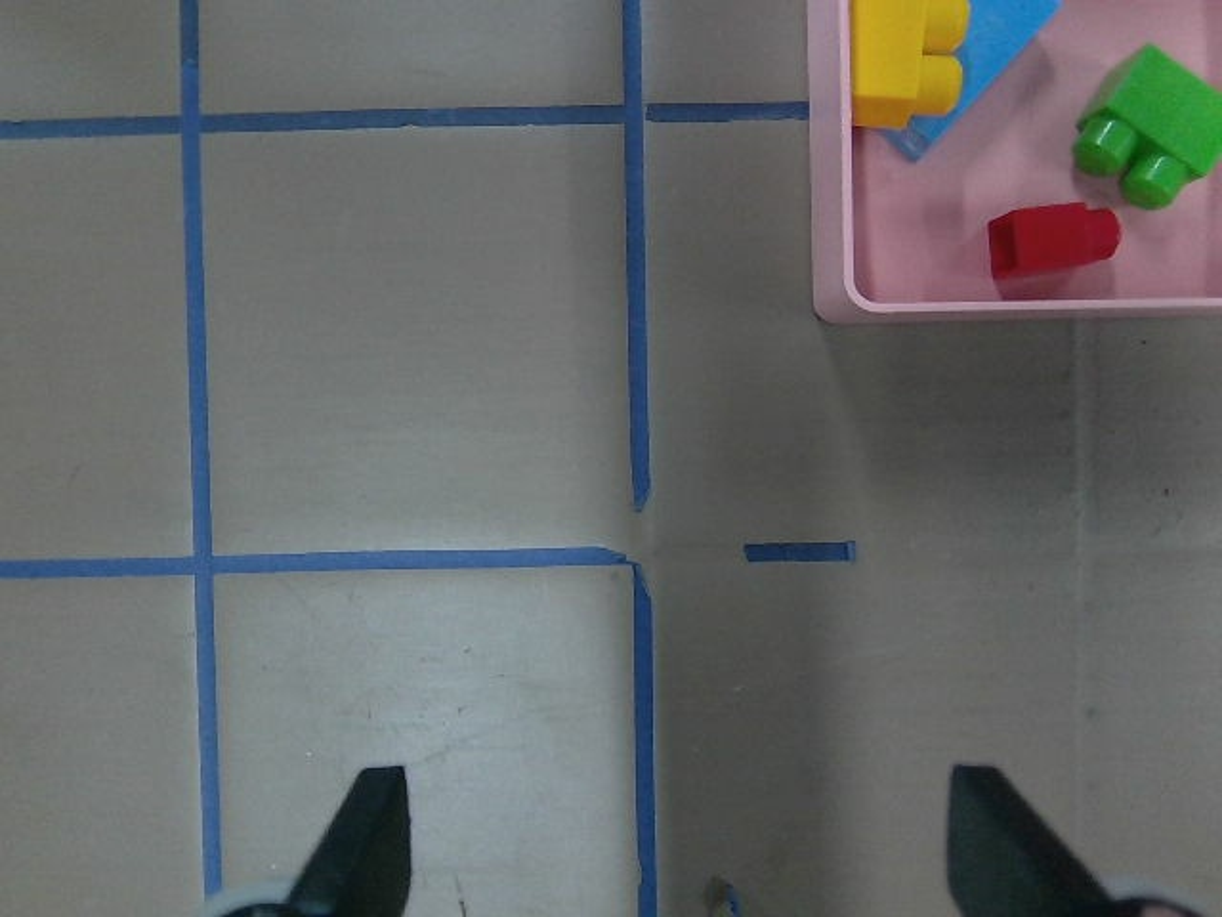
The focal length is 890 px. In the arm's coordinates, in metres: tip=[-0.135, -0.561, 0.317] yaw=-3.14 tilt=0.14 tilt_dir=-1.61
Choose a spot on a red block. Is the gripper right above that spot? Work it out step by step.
Red block: at (1053, 243)
Where the gripper would land: (641, 581)
Offset right in the image ~ 0.209 m
Offset up in the image ~ 0.170 m
Image right, in the arm's axes = (cos(yaw), sin(yaw)) = (cos(-3.14), sin(-3.14)) = (-1.000, -0.002)
Image up, in the arm's axes = (-sin(yaw), cos(yaw)) = (0.002, -1.000)
Move = offset right * image right + offset up * image up = 0.209 * (-1.000, -0.002) + 0.170 * (0.002, -1.000) = (-0.209, -0.170) m
New position = tip + move = (-0.135, -0.561) + (-0.209, -0.170) = (-0.344, -0.731) m
Distance to move = sqrt((-0.209)**2 + (-0.170)**2) = 0.269 m
Lined up (within 0.02 m)? 0.269 >= 0.02, so no
